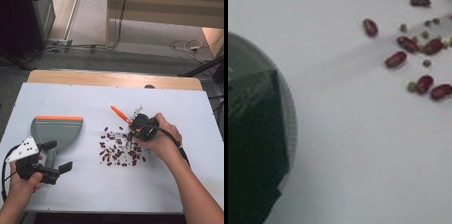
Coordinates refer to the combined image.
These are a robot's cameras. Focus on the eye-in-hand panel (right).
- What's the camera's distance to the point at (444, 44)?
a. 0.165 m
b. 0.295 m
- b
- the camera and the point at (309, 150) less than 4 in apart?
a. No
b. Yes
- a
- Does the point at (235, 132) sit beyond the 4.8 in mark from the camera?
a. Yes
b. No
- b
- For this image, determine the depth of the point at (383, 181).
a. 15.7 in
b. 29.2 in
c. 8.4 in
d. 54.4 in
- c
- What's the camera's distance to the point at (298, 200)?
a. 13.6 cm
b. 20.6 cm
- b
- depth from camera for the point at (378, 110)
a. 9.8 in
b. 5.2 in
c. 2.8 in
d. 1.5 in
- a
